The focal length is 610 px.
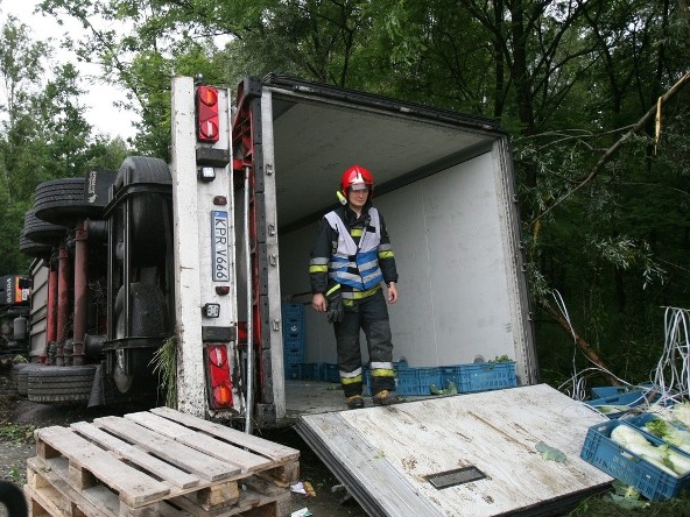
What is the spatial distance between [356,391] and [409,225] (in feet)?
9.09

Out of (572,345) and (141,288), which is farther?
(572,345)

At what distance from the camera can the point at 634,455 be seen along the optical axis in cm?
406

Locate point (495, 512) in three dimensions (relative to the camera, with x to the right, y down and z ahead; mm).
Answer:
(844, 1438, 3579)

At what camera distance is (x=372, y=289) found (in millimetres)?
5166

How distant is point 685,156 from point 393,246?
10.7 feet

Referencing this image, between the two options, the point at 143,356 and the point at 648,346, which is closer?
the point at 143,356

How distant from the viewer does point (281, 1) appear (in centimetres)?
1050

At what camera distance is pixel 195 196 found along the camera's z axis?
442cm

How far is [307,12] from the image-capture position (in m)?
10.8

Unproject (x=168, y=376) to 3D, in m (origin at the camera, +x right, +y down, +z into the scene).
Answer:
(-1.29, 0.87, 4.36)

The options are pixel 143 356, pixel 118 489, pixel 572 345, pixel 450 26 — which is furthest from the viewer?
pixel 450 26

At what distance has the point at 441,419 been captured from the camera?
450 centimetres

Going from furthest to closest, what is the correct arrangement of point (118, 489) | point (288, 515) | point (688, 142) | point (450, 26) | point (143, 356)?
point (450, 26), point (688, 142), point (143, 356), point (288, 515), point (118, 489)

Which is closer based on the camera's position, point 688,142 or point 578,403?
point 578,403

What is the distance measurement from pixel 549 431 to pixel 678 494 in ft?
3.02

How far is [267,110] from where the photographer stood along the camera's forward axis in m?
4.54

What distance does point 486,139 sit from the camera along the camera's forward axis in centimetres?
602

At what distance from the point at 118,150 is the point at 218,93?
23.0 metres

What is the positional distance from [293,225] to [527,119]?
158 inches

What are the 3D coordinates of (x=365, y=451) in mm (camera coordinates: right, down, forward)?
(123, 1232, 3952)

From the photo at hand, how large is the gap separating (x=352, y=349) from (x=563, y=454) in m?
1.69

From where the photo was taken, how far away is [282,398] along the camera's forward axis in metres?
4.42
